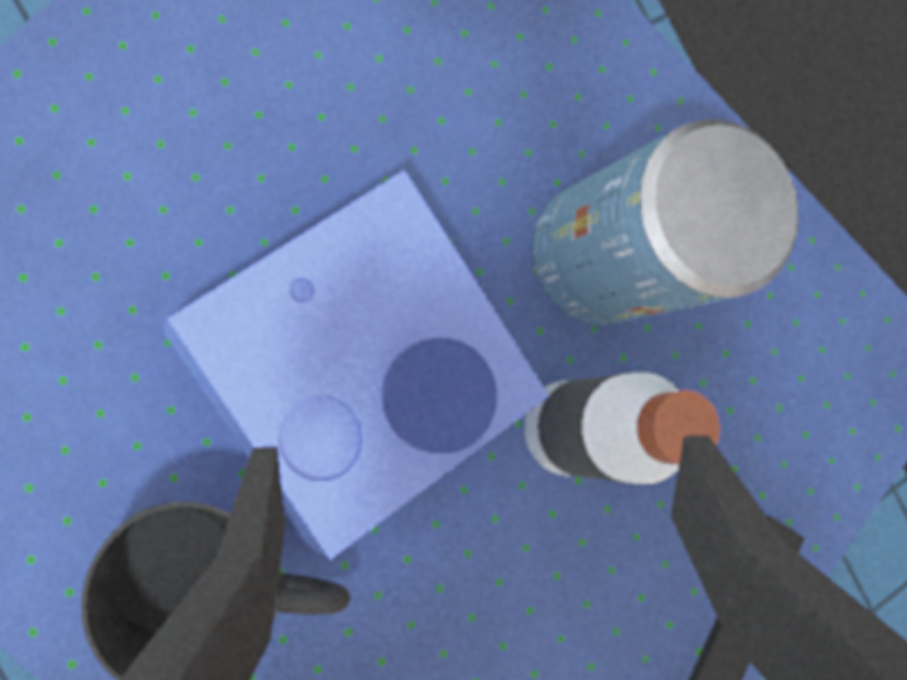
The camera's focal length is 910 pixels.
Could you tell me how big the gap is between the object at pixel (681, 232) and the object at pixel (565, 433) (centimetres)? 3.0
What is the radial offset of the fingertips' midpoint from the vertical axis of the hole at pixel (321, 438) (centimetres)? 1.8
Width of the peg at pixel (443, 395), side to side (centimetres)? 4.9
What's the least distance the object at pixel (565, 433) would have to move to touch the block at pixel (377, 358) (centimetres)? 1.3
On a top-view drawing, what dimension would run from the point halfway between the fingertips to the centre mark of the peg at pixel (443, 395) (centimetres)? 7.2
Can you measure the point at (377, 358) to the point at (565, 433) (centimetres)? 9.6
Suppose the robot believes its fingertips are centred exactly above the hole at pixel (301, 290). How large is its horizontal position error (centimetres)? 6.8
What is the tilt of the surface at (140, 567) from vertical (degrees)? 90
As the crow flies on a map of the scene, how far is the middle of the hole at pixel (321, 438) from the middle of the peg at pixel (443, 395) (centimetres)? 5.4
